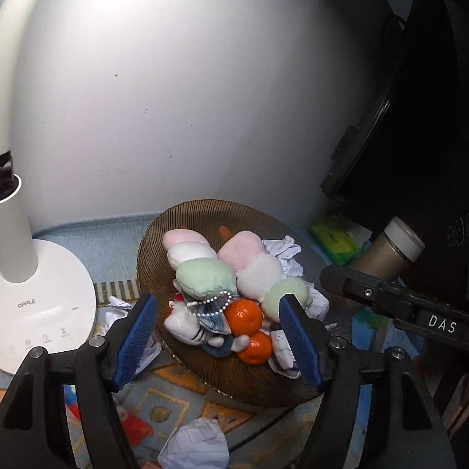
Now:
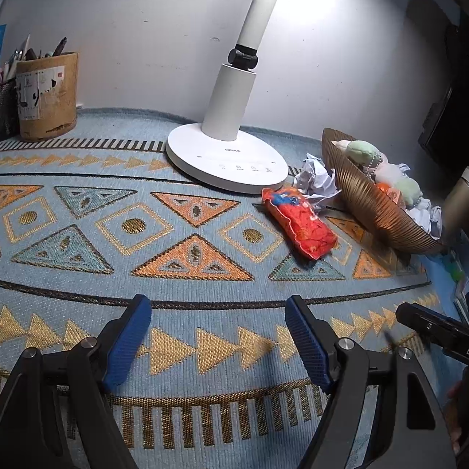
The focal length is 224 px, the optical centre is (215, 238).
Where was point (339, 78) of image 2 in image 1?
[186, 120]
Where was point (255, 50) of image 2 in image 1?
[7, 156]
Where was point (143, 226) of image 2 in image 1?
out of view
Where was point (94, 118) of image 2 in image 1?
out of view
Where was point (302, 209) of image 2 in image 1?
hidden
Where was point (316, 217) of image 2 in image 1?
hidden
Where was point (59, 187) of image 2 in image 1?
out of view
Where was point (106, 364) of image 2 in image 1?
on the gripper
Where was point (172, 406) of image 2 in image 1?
out of view
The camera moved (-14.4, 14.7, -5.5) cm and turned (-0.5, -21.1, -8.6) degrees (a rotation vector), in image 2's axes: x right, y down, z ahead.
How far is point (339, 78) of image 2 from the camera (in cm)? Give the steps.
Same point in image 1: (186, 120)
Lens distortion: too large to triangulate
Estimated depth ~ 27.0 cm
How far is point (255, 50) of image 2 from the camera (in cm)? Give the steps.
Same point in image 1: (7, 156)
Lens distortion: too large to triangulate
Estimated depth ~ 19.6 cm
